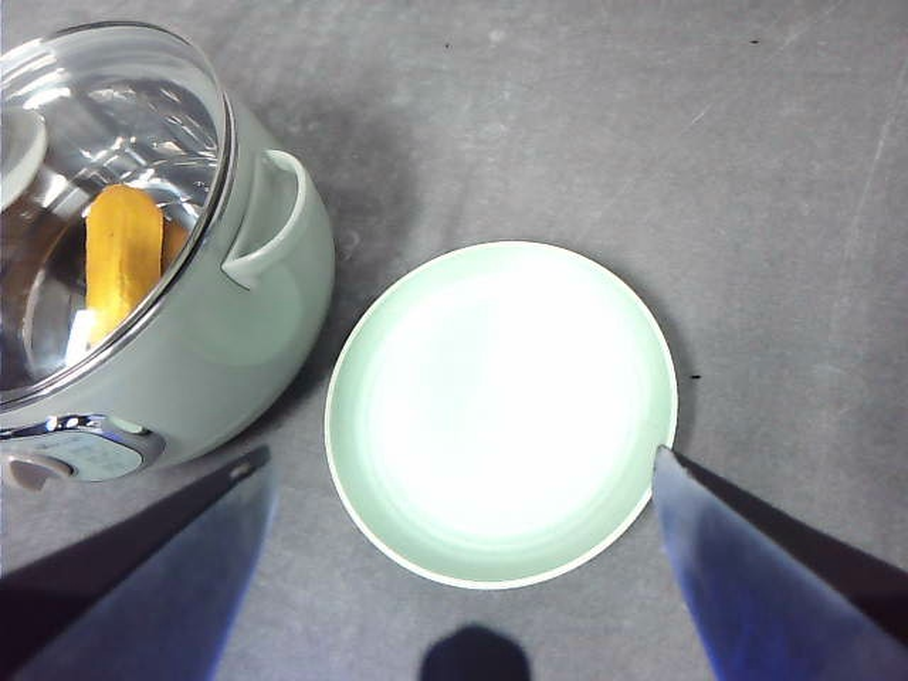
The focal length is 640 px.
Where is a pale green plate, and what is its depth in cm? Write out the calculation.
Location: (502, 396)
Opposite edges: (432, 578), (566, 251)
Apparent size = √((566 − 432)² + (578 − 251)²) = 353 px
True size ≈ 20.0 cm
Depth = focal length × true size ÷ apparent size = 640 × 20.0 ÷ 353 = 36.3 cm
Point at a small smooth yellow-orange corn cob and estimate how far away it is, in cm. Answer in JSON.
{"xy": [124, 223], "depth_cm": 40.6}
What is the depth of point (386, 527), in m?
0.355
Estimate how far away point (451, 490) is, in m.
0.366
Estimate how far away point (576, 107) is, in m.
0.457
